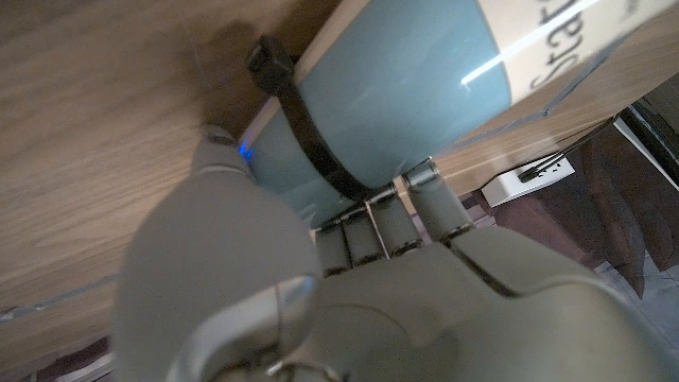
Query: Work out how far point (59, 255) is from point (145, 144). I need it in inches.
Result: Approximately 5.4 inches.
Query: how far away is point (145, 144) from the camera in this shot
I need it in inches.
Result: Around 4.7 inches.
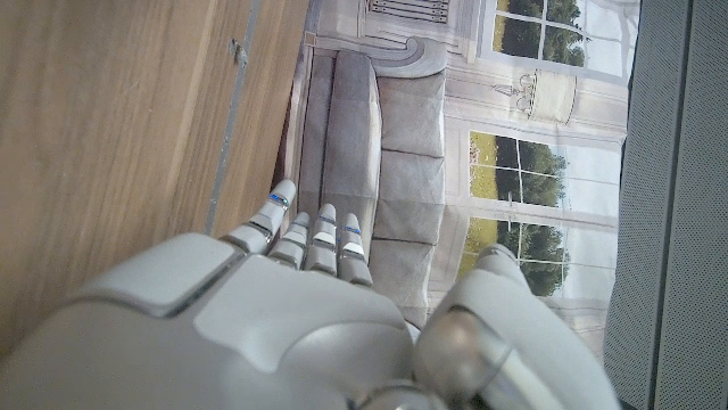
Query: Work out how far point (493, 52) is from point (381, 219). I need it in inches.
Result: Approximately 17.8 inches.
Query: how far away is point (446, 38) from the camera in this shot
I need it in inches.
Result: Around 22.9 inches.
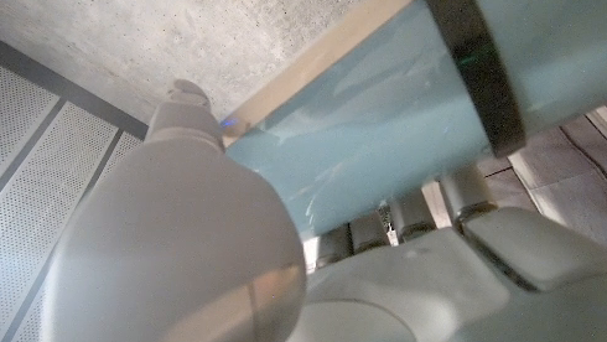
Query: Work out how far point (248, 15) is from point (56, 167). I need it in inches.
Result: Approximately 33.3 inches.
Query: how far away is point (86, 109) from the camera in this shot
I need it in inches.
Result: Around 47.8 inches.
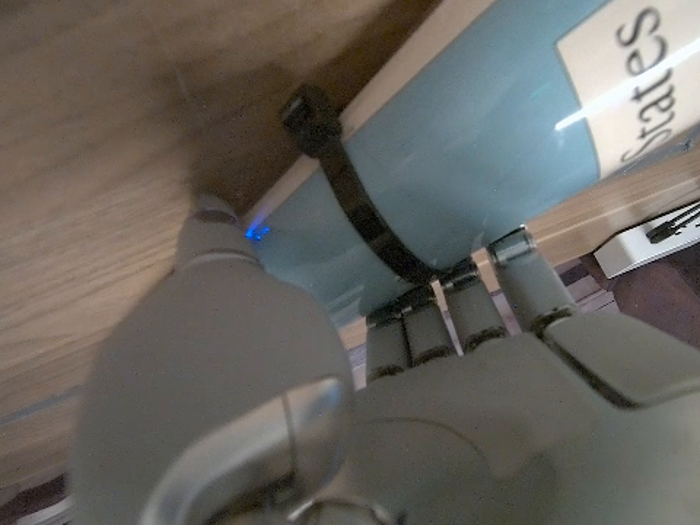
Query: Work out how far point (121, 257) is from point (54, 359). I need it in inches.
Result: Approximately 4.3 inches.
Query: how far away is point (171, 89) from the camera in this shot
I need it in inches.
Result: Around 3.8 inches.
